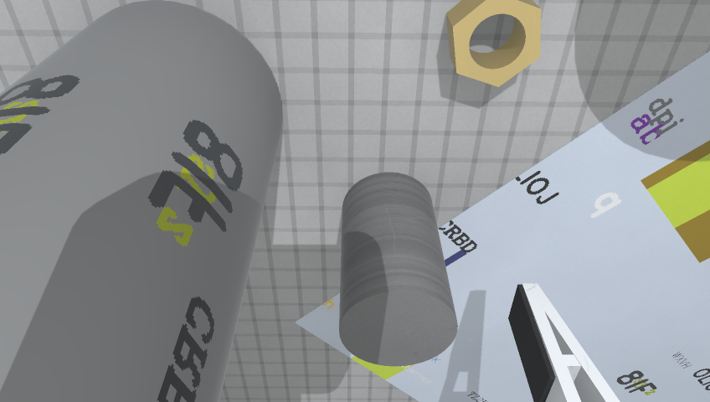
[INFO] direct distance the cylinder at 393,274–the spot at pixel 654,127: 86 mm.
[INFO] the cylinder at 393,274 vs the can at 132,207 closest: The can.
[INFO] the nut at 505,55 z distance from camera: 119 mm.
